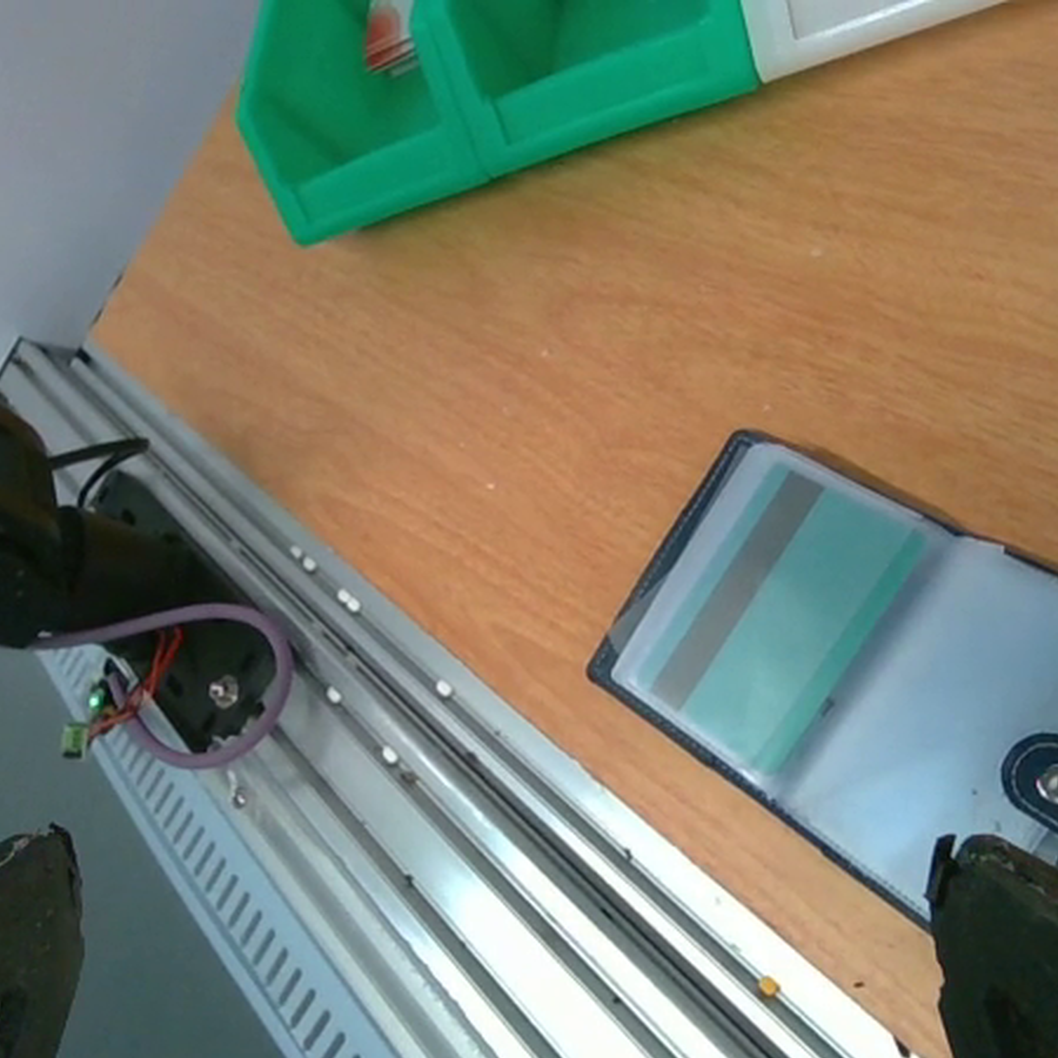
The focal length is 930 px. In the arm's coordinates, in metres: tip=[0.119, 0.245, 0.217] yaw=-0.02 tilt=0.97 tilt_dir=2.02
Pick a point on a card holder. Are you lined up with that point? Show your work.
Card holder: at (875, 668)
Spot straight below the gripper: (919, 903)
Gap right in the image ≈ 0.000 m
Gap up in the image ≈ 0.065 m
Image right, in the arm's axes = (cos(yaw), sin(yaw)) = (cos(-0.02), sin(-0.02)) = (1.000, -0.020)
Image up, in the arm's axes = (-sin(yaw), cos(yaw)) = (0.020, 1.000)
Move = gap right × image right + gap up × image up = 0.000 × (1.000, -0.020) + 0.065 × (0.020, 1.000) = (0.001, 0.065) m
Target = tip + move = (0.119, 0.245) + (0.001, 0.065) = (0.120, 0.310) m
Distance to move = √(0.001² + 0.065²) = 0.065 m
Lined up (within 0.02 m)? 0.065 ≥ 0.02, so no
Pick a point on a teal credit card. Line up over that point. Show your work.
Teal credit card: at (772, 624)
Spot straight below the gripper: (919, 903)
Gap right in the image ≈ -0.028 m
Gap up in the image ≈ 0.082 m
Image right, in the arm's axes = (cos(yaw), sin(yaw)) = (cos(-0.02), sin(-0.02)) = (1.000, -0.020)
Image up, in the arm's axes = (-sin(yaw), cos(yaw)) = (0.020, 1.000)
Move = gap right × image right + gap up × image up = -0.028 × (1.000, -0.020) + 0.082 × (0.020, 1.000) = (-0.026, 0.083) m
Target = tip + move = (0.119, 0.245) + (-0.026, 0.083) = (0.093, 0.328) m
Distance to move = √((-0.026)² + 0.083²) = 0.087 m
Lined up to begin with (within 0.02 m)? 0.087 ≥ 0.02, so no
